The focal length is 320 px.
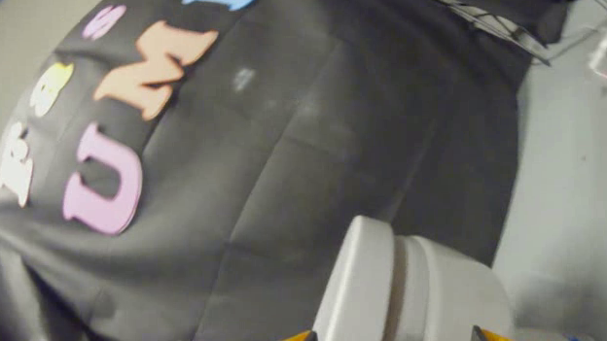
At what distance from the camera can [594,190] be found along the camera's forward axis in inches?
15.64

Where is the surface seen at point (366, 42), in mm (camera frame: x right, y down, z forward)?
(146, -413, 814)

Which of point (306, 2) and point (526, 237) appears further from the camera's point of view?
point (306, 2)

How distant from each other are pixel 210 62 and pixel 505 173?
0.883 meters

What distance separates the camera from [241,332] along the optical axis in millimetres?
689

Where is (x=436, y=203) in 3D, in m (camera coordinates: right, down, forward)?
(0.318, 0.089, 0.717)

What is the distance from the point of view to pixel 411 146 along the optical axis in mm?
748

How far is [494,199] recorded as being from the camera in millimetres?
710

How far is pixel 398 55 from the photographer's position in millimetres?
804

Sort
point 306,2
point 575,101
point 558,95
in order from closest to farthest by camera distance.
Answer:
point 575,101 → point 558,95 → point 306,2

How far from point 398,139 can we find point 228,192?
17.14 inches

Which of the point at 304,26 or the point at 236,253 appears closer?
the point at 236,253

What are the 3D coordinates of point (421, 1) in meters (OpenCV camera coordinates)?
(0.330, -0.666, 0.875)

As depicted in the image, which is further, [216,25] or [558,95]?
[216,25]

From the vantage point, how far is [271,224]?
732mm

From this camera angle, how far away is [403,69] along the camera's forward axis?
0.795 metres

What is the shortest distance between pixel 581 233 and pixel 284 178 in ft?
2.106

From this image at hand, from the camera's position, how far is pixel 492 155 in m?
0.739

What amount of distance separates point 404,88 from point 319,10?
0.388 m

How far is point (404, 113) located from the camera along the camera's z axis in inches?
30.22

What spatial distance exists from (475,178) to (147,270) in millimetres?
904

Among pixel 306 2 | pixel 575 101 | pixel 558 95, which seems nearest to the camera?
pixel 575 101

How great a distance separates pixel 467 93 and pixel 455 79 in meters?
0.059
